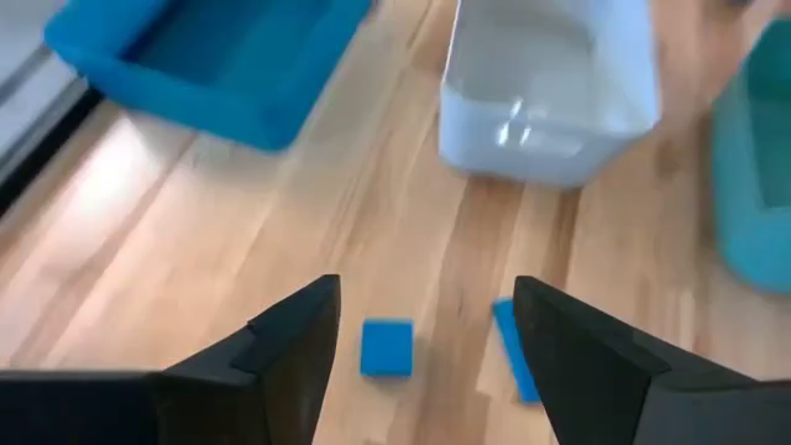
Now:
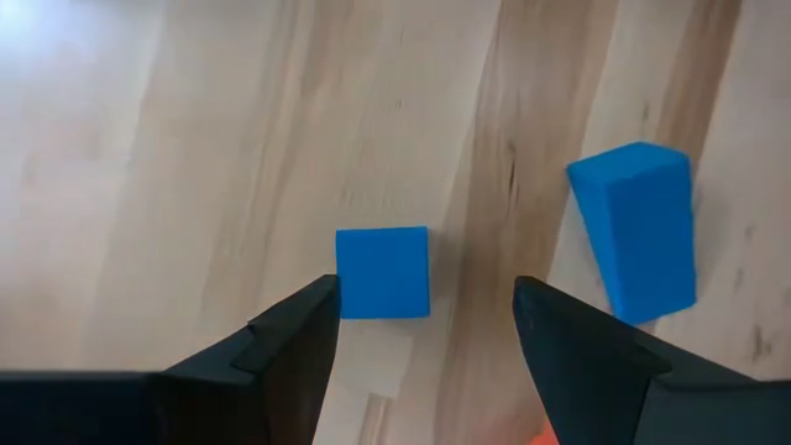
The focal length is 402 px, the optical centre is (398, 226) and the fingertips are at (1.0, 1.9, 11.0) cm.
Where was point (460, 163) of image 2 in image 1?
[431, 295]
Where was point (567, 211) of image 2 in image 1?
[492, 330]
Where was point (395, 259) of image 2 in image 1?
[395, 338]
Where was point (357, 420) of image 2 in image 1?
out of view
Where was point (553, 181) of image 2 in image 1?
[483, 312]
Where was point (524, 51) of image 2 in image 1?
[468, 242]
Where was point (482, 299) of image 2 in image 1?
[442, 380]
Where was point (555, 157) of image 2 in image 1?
[484, 299]
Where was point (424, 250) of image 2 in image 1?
[409, 335]
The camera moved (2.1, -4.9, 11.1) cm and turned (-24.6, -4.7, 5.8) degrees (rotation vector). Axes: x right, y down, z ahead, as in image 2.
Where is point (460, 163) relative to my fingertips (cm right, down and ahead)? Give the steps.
Match in image 1: (431, 295)
Lens distortion: small
Corrected for the turn = (431, 295) rotated by (24.6, 4.7, -5.8) degrees = (464, 114)
Shift in y = 114 - 163 = -49 px
Pixels from centre = 114 - 226 = -112 px
Depth = (focal length × move down - pixels from centre × move ahead) / shift = (402 × (-4.9) - (-112) × 11.1) / (-49) = (-1969.8 - (-1243.2)) / (-49) = -726.6 / (-49) = 14.8 cm
Right of the camera = (x - centre x) × depth / focal length = (460 - 398) × 14.8 / 402 = 2.3 cm
Down from the camera = (y - centre y) × depth / focal length = (163 - 226) × 14.8 / 402 = -2.3 cm
From the fingertips = (right, down, depth) - fingertips = (2.3, -2.3, 14.8) - (1.0, 1.9, 11.0) = (1.3, -4.2, 3.8) cm
Would closing now pinch that exact spot? no
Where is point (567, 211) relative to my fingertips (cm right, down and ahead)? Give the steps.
Match in image 1: (492, 330)
Lens distortion: small
Corrected for the turn = (492, 330) rotated by (24.6, 4.7, -5.8) degrees = (528, 143)
Shift in y = 143 - 211 = -68 px
Pixels from centre = 143 - 226 = -83 px
Depth = (focal length × move down - pixels from centre × move ahead) / shift = (402 × (-4.9) - (-83) × 11.1) / (-68) = (-1969.8 - (-921.3)) / (-68) = -1048.5 / (-68) = 15.4 cm
Right of the camera = (x - centre x) × depth / focal length = (567 - 398) × 15.4 / 402 = 6.5 cm
Down from the camera = (y - centre y) × depth / focal length = (211 - 226) × 15.4 / 402 = -0.6 cm
From the fingertips = (right, down, depth) - fingertips = (6.5, -0.6, 15.4) - (1.0, 1.9, 11.0) = (5.5, -2.5, 4.4) cm
Would closing now pinch that exact spot? no
